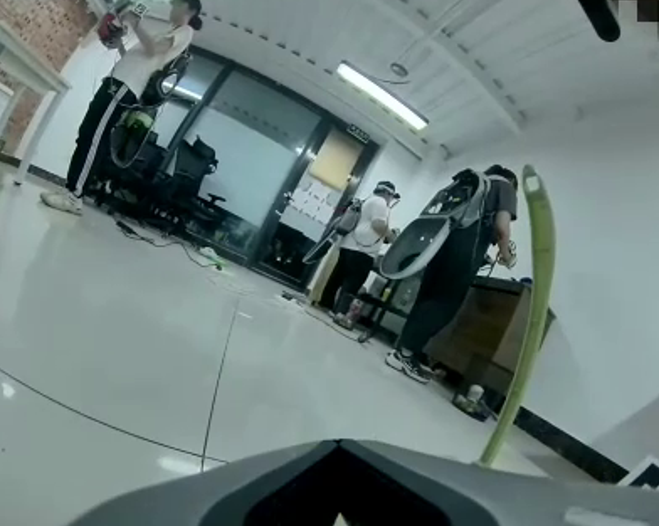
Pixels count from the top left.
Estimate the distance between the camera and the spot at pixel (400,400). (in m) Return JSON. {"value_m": 0.71}
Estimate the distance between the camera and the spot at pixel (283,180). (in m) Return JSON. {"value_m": 3.61}
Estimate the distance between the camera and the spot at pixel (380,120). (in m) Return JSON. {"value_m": 3.60}
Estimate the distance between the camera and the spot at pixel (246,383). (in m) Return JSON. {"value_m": 0.39}
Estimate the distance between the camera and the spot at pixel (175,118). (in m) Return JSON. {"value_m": 3.12}
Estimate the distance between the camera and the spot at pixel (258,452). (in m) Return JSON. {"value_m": 0.23}
